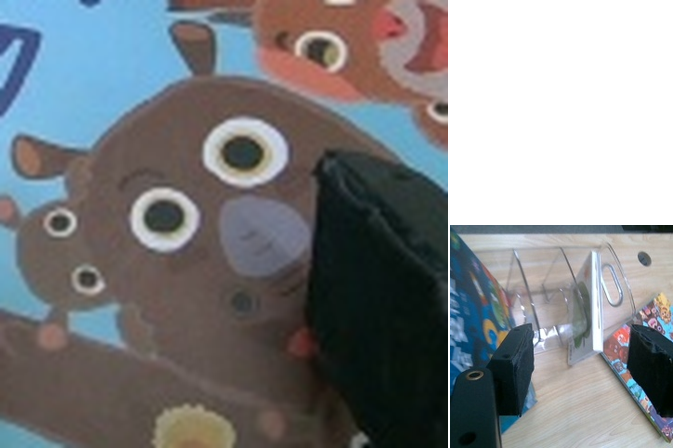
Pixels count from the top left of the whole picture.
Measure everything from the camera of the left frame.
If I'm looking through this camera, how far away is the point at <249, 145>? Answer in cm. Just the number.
12.7

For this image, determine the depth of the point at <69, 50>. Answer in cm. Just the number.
13.3

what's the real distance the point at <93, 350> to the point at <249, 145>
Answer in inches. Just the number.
1.5

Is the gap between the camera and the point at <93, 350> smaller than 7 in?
Yes

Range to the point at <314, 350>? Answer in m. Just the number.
0.113

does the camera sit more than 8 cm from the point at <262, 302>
Yes

